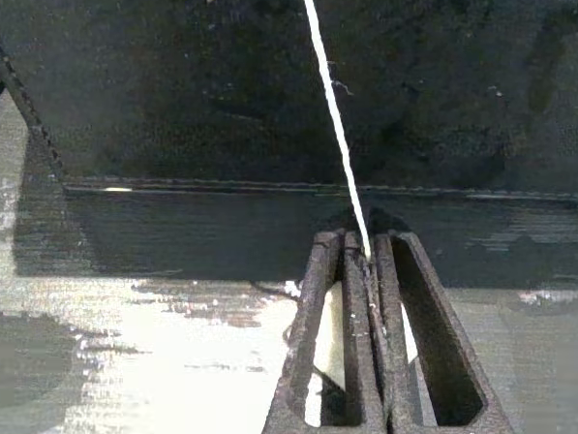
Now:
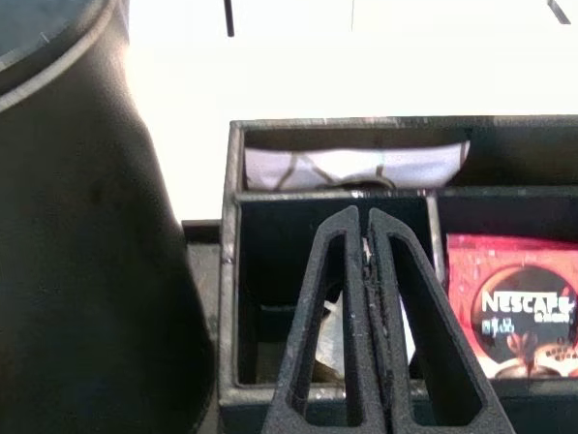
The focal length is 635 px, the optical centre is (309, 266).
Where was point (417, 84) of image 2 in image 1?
out of view
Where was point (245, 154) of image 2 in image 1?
out of view
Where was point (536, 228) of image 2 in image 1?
out of view
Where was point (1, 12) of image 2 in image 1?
out of view
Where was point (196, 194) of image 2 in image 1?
out of view
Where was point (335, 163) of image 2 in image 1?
out of view
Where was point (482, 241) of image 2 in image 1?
out of view
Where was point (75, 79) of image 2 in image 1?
out of view
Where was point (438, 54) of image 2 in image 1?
out of view
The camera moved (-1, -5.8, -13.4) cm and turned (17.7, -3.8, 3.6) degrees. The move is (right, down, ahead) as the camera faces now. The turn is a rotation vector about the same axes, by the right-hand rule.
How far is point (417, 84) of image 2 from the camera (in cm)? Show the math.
In image 1: out of view, so can't triangulate
Estimated depth ≈ 43.3 cm
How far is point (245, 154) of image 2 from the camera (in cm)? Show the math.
In image 1: out of view, so can't triangulate
Estimated depth ≈ 25.6 cm
